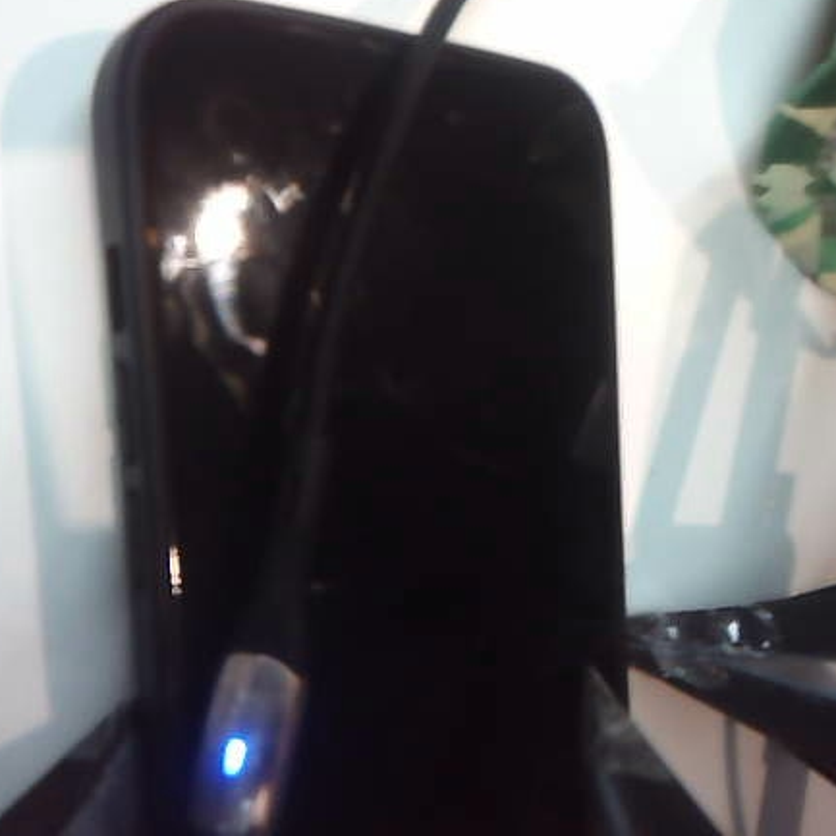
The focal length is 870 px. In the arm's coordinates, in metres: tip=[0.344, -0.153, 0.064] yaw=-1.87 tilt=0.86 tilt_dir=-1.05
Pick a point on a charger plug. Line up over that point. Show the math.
Charger plug: at (246, 759)
Going straight down, the gripper lands at: (313, 701)
Gap right in the picture ~ -0.010 m
Gap up in the picture ~ -0.004 m
Picture right, in the arm's axes = (cos(yaw), sin(yaw)) = (cos(-1.87), sin(-1.87)) = (-0.295, -0.956)
Picture up, in the arm's axes = (-sin(yaw), cos(yaw)) = (0.956, -0.295)
Move = gap right * picture right + gap up * picture up = -0.010 * (-0.295, -0.956) + (-0.004) * (0.956, -0.295) = (-0.001, 0.011) m
Goal = tip + move = (0.344, -0.153) + (-0.001, 0.011) = (0.343, -0.142) m
Length of the move = sqrt((-0.001)**2 + 0.011**2) = 0.011 m
Lined up before moving (within 0.02 m)? 0.011 < 0.02, so yes
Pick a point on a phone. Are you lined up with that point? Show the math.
Phone: at (454, 394)
Going straight down, the gripper lands at: (313, 701)
Gap right in the picture ~ 0.018 m
Gap up in the picture ~ 0.037 m
Picture right, in the arm's axes = (cos(yaw), sin(yaw)) = (cos(-1.87), sin(-1.87)) = (-0.295, -0.956)
Picture up, in the arm's axes = (-sin(yaw), cos(yaw)) = (0.956, -0.295)
Move = gap right * picture right + gap up * picture up = 0.018 * (-0.295, -0.956) + 0.037 * (0.956, -0.295) = (0.030, -0.028) m
Goal = tip + move = (0.344, -0.153) + (0.030, -0.028) = (0.374, -0.181) m
Length of the move = sqrt(0.030**2 + (-0.028)**2) = 0.041 m
Lined up (within 0.02 m)? 0.041 >= 0.02, so no
